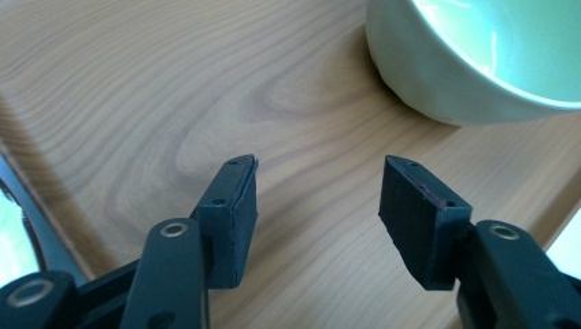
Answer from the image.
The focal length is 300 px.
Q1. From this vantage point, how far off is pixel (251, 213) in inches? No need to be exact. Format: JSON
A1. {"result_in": 4}

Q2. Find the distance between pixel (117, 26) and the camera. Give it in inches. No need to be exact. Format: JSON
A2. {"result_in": 6}

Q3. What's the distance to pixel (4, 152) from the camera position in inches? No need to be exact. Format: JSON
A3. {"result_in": 4}

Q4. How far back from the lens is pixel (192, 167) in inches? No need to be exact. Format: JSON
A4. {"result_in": 5}

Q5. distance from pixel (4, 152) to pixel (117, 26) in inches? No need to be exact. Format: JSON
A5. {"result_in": 3}

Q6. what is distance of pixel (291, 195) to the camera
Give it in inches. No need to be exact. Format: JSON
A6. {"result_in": 6}

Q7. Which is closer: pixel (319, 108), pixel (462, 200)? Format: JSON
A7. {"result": "pixel (462, 200)"}

